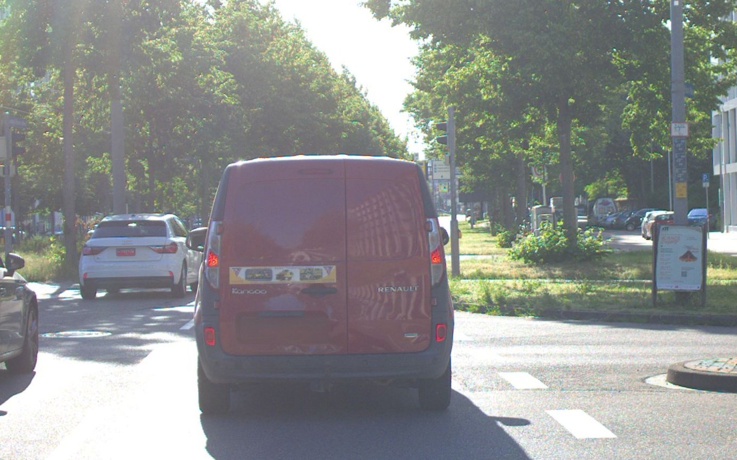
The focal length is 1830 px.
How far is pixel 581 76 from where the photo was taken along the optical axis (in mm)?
37418

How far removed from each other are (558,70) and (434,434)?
26.1 metres

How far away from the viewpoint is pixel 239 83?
195 ft

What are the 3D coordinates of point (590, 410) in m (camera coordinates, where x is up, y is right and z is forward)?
(-1.24, 1.54, 12.73)

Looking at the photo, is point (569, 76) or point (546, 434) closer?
point (546, 434)

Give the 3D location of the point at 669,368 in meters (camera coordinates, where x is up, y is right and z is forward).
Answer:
(-1.18, 2.58, 15.65)

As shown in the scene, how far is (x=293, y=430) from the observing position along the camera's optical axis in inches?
462

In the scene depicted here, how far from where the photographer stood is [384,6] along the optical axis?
41.0 metres

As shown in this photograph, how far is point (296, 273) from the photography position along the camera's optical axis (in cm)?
1166

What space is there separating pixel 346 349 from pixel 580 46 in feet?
85.6

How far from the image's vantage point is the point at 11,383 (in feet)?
49.4

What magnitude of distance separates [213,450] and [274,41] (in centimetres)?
4946

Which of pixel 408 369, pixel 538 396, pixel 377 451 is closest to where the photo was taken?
pixel 377 451

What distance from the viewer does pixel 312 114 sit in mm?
71965

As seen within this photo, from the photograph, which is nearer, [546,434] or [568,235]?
[546,434]

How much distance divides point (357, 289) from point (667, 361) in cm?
549

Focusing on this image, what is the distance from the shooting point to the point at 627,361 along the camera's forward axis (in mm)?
16611

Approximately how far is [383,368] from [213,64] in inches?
1536

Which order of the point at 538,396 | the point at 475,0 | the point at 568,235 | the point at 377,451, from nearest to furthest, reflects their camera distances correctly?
the point at 377,451, the point at 538,396, the point at 475,0, the point at 568,235

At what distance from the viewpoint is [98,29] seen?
39700 mm

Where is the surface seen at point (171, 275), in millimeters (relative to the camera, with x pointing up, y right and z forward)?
(-732, -3158, 29400)

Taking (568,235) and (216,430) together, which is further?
(568,235)

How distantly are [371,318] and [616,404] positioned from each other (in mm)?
2296
